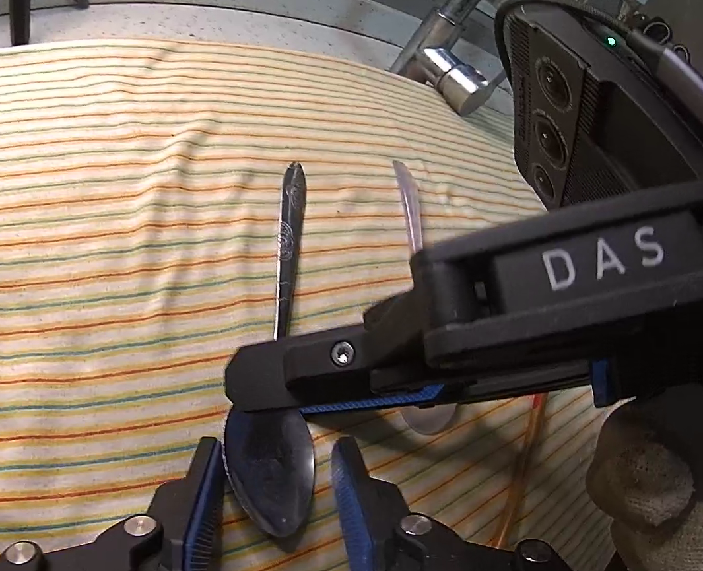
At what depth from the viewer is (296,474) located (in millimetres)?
116

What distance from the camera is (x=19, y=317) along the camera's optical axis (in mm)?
101

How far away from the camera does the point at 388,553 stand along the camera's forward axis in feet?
0.218

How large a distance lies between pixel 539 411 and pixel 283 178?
0.176 meters

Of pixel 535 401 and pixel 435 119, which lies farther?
pixel 435 119

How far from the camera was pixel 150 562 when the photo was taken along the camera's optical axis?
0.186 ft

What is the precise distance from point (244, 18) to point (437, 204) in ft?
0.960

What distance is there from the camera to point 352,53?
0.397 meters

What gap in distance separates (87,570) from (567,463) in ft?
0.758

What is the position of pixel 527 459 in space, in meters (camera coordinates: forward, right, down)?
(0.175, 0.091, 0.081)

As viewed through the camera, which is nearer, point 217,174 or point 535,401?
point 217,174

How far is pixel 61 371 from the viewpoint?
10.1cm

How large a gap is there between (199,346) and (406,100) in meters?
0.261

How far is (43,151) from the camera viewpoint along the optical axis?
5.22 inches

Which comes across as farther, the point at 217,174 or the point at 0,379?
the point at 217,174

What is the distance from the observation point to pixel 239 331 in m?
0.139

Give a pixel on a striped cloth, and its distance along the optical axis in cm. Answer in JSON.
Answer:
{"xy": [75, 274], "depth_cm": 11.8}

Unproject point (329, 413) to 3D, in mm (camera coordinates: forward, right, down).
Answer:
(139, -7, 45)

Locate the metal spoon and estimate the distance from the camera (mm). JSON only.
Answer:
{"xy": [270, 469], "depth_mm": 111}
